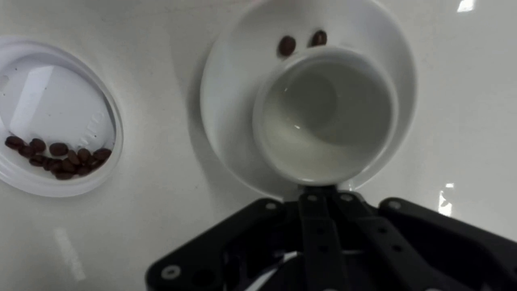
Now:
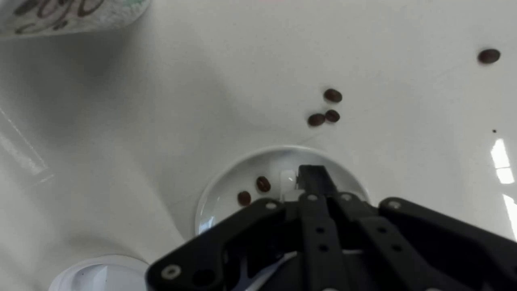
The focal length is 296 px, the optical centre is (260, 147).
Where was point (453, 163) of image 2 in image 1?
[500, 77]
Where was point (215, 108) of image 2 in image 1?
out of view
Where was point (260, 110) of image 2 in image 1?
out of view
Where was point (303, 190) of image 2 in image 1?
on the gripper
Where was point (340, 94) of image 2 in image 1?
out of view
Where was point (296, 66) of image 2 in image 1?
out of view
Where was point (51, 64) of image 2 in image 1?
out of view
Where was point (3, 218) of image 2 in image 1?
out of view
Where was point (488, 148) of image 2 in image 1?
out of view
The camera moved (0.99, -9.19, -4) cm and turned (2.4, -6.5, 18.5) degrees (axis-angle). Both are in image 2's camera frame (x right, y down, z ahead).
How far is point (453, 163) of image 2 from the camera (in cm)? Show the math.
Match in image 1: (500, 77)
Lens distortion: small
Without the rotation = (500, 77) rotated by (-2.4, 6.5, -18.5) degrees = (519, -1)
Parallax in y = -1 - 163 = -164 px
Pixels from centre = -1 - 147 = -148 px
Depth = (focal length · move down - pixels from centre · move ahead) / parallax = (296 · (-9.19) - (-148) · (-4)) / (-164) = (-2720.24 - 592) / (-164) = -3312.24 / (-164) = 20.2 cm
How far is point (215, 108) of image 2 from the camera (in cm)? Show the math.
Match in image 1: out of view, so can't triangulate
Depth by eye ≈ 19.2 cm
